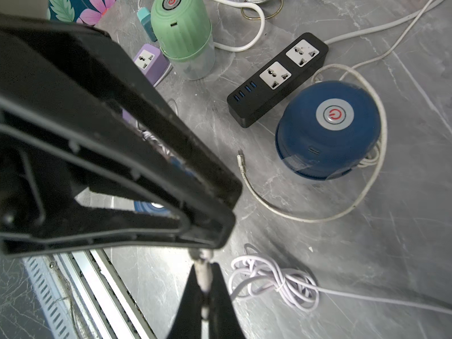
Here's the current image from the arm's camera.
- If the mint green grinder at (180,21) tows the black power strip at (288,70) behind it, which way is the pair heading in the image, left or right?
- left
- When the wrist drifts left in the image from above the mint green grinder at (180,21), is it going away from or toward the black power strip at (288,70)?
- away from
